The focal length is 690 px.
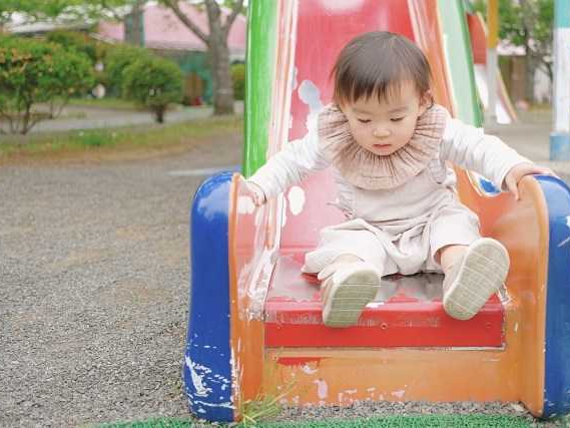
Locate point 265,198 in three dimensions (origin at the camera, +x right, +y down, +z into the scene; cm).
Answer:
(-6, -5, 206)

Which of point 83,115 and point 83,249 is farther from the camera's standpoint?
point 83,115

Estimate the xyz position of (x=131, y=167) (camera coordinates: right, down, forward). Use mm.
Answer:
(-1558, -469, 6958)

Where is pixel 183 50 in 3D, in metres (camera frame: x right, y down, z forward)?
(-3.47, -5.60, 23.51)

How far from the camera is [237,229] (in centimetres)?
175

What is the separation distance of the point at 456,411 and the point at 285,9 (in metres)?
2.24

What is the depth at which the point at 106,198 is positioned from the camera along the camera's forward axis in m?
5.28

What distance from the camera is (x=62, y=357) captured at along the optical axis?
2264mm

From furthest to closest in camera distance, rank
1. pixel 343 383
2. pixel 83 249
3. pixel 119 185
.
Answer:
pixel 119 185, pixel 83 249, pixel 343 383

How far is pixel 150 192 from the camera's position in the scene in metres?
5.55

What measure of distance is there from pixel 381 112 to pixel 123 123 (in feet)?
36.2

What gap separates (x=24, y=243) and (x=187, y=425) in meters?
2.55

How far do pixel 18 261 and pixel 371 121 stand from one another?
2.35 m

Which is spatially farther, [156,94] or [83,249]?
[156,94]

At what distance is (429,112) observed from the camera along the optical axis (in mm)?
2037

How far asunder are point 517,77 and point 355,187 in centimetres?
2413

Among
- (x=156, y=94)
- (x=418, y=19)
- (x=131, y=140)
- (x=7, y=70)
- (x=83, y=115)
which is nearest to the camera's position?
(x=418, y=19)

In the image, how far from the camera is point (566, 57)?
6.12 m

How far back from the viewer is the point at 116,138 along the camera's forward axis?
888 centimetres

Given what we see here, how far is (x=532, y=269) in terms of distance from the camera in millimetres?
1679

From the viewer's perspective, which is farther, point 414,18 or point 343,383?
point 414,18

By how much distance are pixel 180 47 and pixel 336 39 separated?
69.8ft

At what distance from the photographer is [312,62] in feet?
10.3
